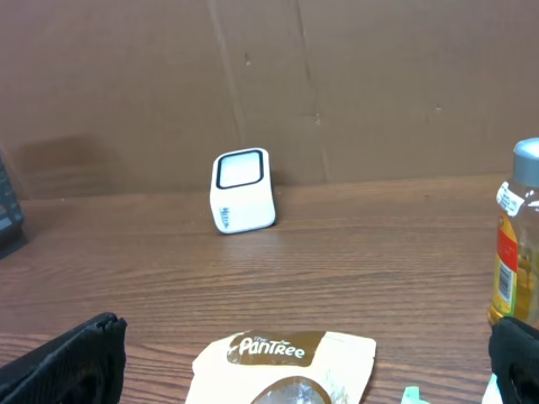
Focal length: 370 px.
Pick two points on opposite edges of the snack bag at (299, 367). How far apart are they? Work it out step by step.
Real size ≈ 14.4 cm
Opposite edges: (193, 367), (372, 367)
Size in the image = 372 - 193 = 179 px
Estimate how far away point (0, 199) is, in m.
0.572
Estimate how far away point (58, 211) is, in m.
0.744
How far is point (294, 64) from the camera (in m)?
0.577
